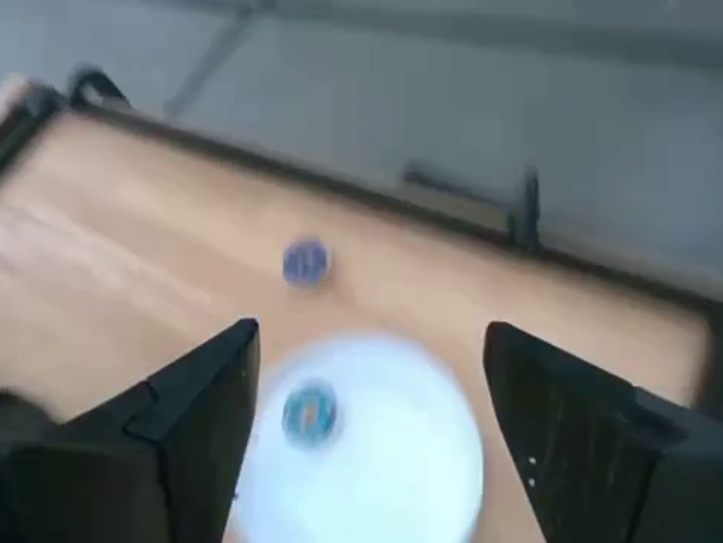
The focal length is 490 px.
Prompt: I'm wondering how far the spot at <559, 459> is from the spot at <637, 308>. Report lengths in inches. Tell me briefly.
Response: Straight line: 14.1 inches.

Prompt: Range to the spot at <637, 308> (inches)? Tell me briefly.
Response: I'd say 15.4 inches.

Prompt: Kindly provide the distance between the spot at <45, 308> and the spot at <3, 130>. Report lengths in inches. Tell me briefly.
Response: Roughly 13.9 inches.

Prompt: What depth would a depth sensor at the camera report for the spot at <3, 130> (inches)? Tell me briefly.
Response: I'd estimate 27.6 inches.

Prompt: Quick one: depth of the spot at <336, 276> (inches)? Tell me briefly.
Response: It's 18.4 inches away.

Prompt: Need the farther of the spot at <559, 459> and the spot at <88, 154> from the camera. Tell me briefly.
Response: The spot at <88, 154> sits farther back.

